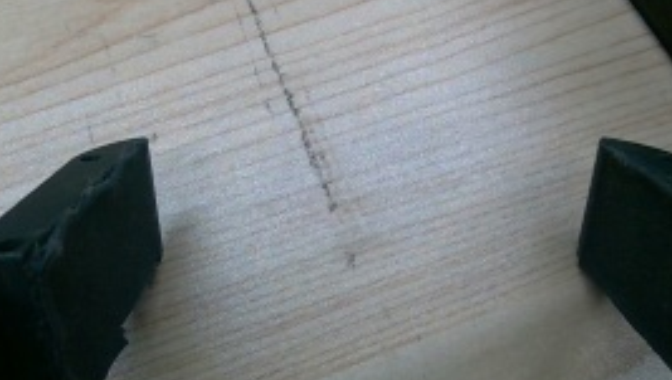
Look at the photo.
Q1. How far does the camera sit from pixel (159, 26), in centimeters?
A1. In this image, the depth of pixel (159, 26) is roughly 12.3 centimeters.

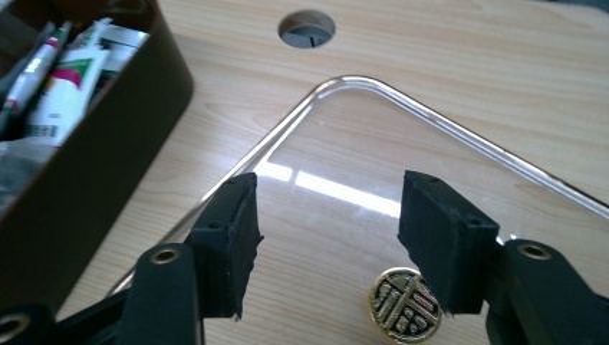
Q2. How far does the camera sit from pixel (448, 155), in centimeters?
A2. In this image, the depth of pixel (448, 155) is roughly 20.7 centimeters.

